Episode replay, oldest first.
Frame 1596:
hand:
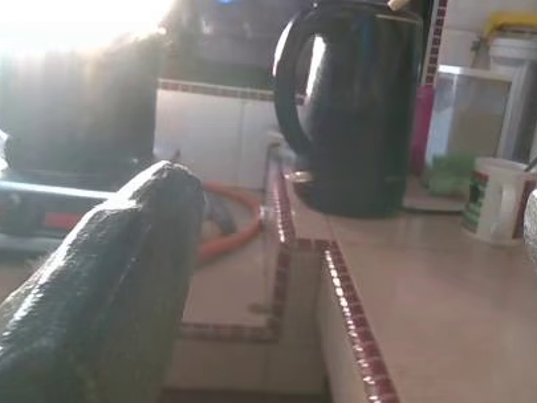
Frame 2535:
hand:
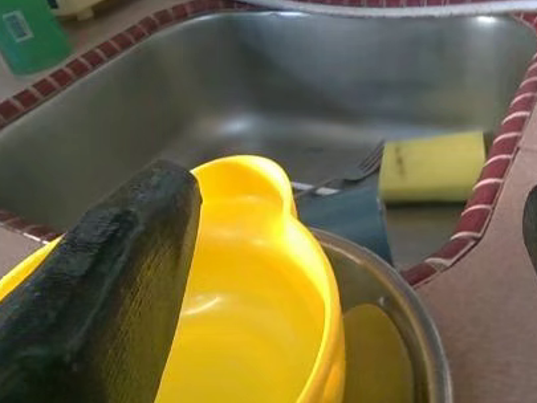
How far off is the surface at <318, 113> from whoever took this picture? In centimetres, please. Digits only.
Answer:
55.8
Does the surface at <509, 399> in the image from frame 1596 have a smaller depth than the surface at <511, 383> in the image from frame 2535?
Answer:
no
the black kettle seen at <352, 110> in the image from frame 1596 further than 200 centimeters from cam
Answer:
no
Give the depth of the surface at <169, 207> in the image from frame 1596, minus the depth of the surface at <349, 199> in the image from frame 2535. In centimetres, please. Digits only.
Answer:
-29.6
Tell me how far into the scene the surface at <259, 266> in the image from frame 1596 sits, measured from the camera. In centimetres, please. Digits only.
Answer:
73.2
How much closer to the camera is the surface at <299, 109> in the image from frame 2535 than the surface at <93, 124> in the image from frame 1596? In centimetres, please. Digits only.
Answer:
16.9
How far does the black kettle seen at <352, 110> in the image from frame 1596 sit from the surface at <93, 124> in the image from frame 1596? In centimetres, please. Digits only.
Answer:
35.4
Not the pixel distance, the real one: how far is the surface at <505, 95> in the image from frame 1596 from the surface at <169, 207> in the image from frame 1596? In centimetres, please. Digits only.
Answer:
81.3
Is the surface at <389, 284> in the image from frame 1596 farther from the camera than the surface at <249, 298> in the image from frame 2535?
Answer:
yes
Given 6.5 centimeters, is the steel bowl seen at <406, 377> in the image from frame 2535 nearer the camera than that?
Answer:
no
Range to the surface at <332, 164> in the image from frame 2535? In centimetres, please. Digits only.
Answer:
53.5
